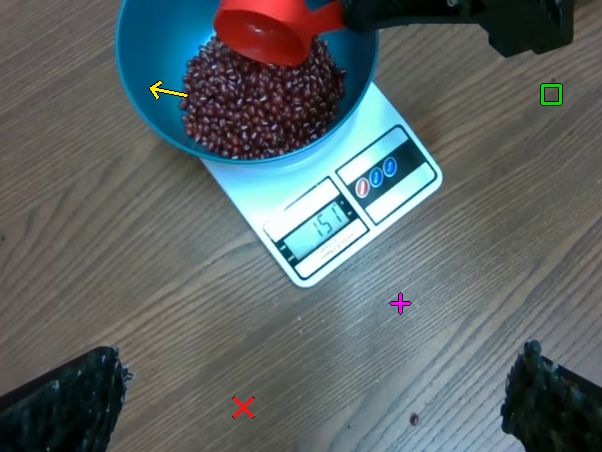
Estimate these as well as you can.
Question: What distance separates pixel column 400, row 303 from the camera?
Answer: The range from the camera to pixel column 400, row 303 is 33.5 centimetres.

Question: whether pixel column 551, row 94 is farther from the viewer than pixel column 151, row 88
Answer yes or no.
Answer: yes

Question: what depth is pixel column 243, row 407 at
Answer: Seen from the camera, pixel column 243, row 407 lies at a depth of 32.9 centimetres.

